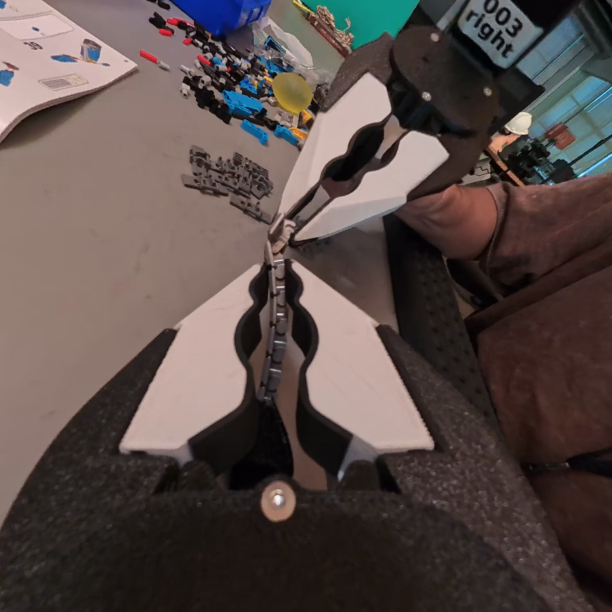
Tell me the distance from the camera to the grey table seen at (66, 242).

156 millimeters

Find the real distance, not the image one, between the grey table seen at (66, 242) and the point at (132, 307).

48 millimeters

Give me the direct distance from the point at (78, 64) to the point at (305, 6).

1169 millimeters

